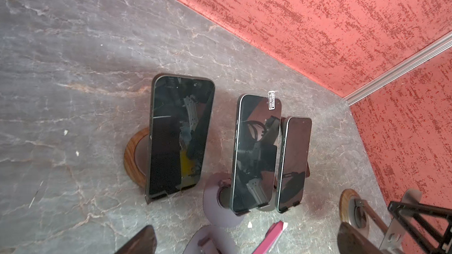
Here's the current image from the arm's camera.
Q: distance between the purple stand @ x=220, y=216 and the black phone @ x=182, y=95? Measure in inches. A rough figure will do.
about 8 in

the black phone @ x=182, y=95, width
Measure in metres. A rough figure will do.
about 0.07 m

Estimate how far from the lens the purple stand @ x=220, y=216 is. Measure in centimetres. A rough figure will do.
about 30 cm

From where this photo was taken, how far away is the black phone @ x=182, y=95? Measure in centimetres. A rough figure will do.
about 20 cm

